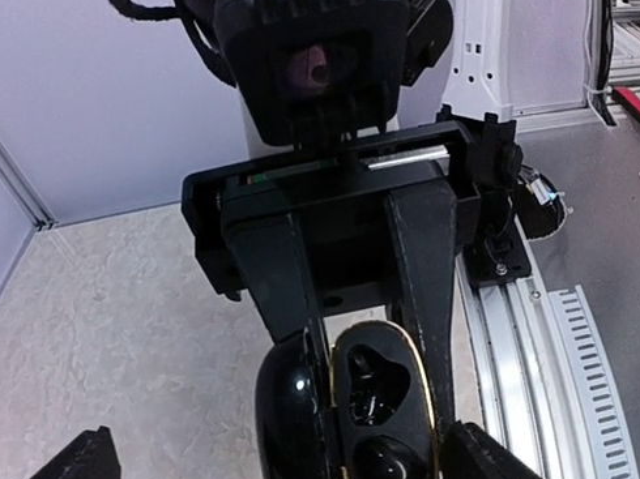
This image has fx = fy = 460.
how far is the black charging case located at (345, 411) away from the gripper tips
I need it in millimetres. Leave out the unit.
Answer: 18
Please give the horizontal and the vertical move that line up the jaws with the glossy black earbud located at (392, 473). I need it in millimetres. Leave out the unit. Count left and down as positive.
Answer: [-25, 1]
